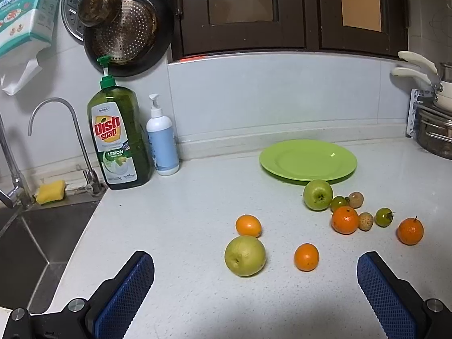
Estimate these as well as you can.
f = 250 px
Moving the yellow sponge and the green apple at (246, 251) only sideways so that one eclipses the other as seen from the camera, which does the eclipsing, the green apple or the yellow sponge?
The green apple.
Moving the green apple and the yellow sponge only sideways so that one eclipses the other as seen from the camera, which does the eclipsing, the yellow sponge or the green apple?
The green apple.
With only leftward moves allowed in the camera's view, which of the yellow sponge or the green apple should be moved to close the gap between them?
The green apple.
For the shortest reach from an image edge to the lime-green plate at (297, 159), should the arm enter from the right or left edge?
Right.
In the picture, if the yellow sponge slid a little to the left, would the sideways gap between the yellow sponge and the green apple widen?
Yes.
Compared with the yellow sponge, does the green apple have more room between it and the photo's top edge?
Yes.
